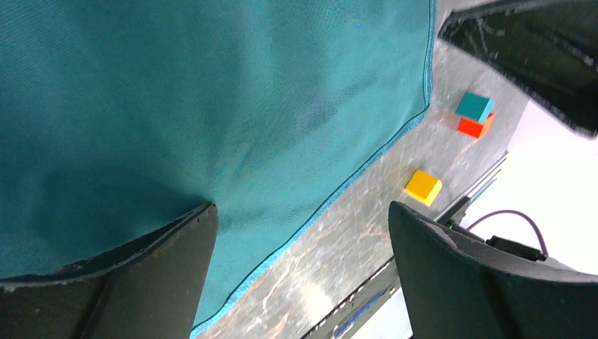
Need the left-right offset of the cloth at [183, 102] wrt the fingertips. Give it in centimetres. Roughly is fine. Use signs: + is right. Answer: -4
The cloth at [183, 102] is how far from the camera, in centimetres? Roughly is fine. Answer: 12
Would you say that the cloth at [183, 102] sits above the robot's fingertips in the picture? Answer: yes
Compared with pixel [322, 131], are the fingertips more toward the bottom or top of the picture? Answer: bottom
